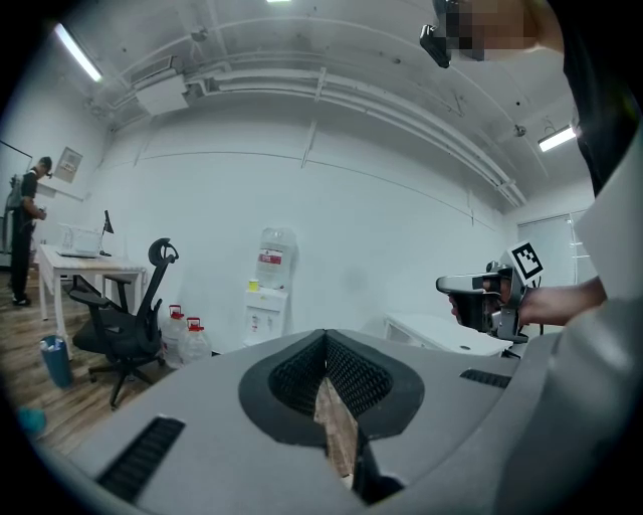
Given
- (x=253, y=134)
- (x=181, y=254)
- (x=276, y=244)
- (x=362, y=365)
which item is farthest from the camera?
(x=253, y=134)

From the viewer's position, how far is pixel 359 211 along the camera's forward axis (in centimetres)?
144.6

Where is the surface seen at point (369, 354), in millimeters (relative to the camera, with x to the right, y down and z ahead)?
(27, 56, 76)

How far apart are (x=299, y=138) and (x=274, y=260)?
1384 mm

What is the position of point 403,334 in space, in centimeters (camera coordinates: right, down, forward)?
(76.8, 73.7, 124.4)

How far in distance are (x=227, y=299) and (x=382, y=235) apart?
5.263 feet

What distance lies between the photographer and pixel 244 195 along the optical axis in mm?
1315

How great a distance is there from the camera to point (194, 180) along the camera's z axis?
125.0 cm

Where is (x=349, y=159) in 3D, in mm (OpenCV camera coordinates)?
(295, -1060, 1478)

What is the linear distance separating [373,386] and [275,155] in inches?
70.95

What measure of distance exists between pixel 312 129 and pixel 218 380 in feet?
6.701

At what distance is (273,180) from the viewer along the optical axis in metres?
1.359

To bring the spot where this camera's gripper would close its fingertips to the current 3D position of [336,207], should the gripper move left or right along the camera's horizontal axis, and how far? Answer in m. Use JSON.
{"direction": "right", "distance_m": 0.127}

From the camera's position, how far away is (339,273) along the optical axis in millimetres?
1376

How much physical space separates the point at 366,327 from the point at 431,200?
1.689 meters

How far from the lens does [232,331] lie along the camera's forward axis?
1.214m

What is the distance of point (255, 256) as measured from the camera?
1.293m

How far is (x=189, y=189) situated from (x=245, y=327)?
152.7cm

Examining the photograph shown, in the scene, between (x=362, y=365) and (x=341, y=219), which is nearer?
(x=362, y=365)

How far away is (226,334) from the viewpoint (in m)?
1.204

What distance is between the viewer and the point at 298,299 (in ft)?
4.309

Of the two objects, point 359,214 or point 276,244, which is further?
point 359,214

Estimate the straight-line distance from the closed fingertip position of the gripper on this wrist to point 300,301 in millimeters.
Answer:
1268

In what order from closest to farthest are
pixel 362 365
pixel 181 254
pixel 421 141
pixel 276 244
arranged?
1. pixel 362 365
2. pixel 276 244
3. pixel 181 254
4. pixel 421 141

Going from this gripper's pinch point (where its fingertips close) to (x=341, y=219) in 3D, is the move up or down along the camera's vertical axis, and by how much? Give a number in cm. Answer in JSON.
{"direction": "up", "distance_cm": 40.4}

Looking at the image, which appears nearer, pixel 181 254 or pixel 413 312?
pixel 181 254

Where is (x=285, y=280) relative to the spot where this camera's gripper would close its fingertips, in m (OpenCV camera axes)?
(-0.295, 0.134, 1.065)
